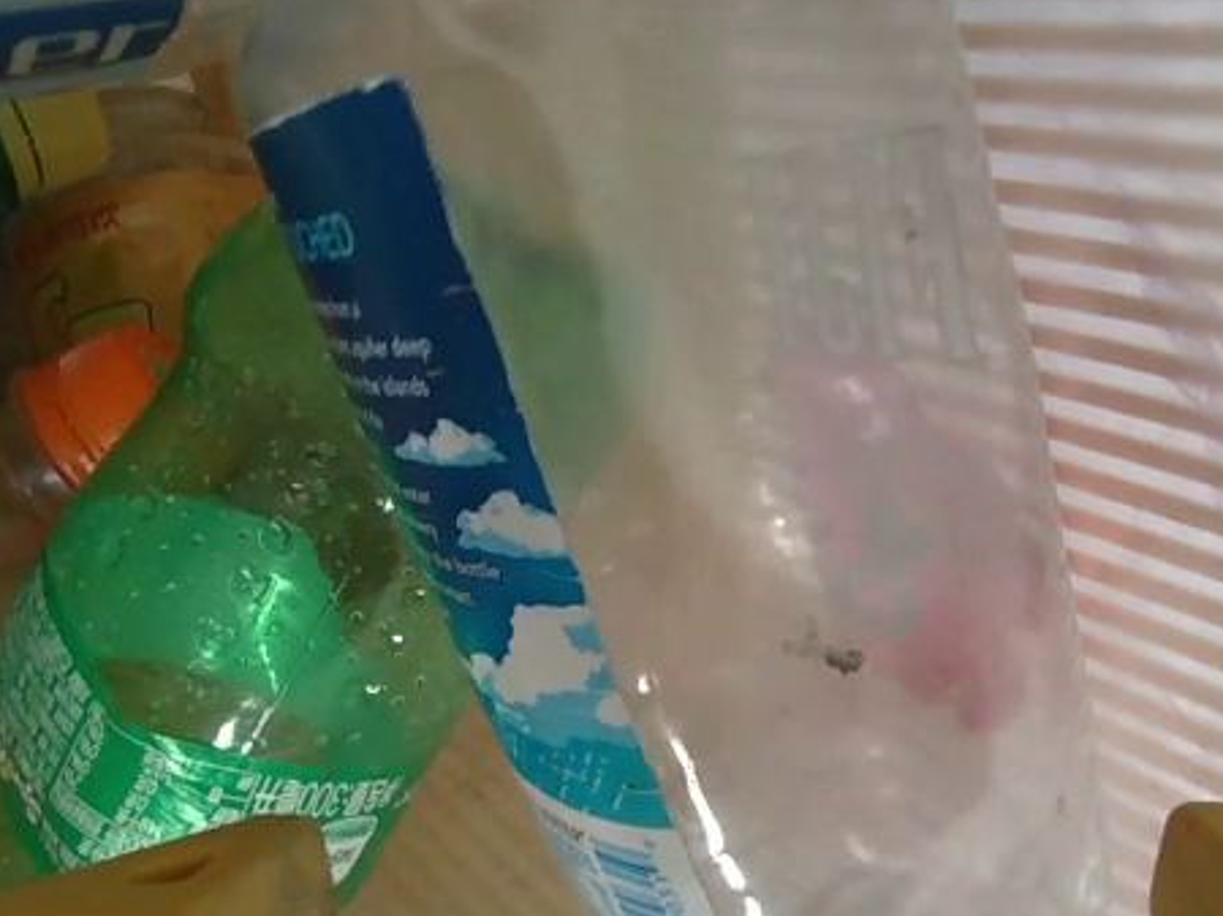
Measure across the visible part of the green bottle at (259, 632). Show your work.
Real size: about 5.6 cm
Edges: (60, 521), (444, 736)
Size in the image = sqrt((444 - 60)^2 + (736 - 521)^2) = 440 px
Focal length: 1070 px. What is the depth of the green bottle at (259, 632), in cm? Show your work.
Distance = focal length * real size / size in the image = 1070 * 5.6 / 440 = 13.6 cm
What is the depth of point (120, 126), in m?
0.191
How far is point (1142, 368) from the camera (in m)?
0.110
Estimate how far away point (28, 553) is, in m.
0.165
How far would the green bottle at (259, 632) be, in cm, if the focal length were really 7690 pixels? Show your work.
Distance = focal length * real size / size in the image = 7690 * 5.6 / 440 = 97.9 cm
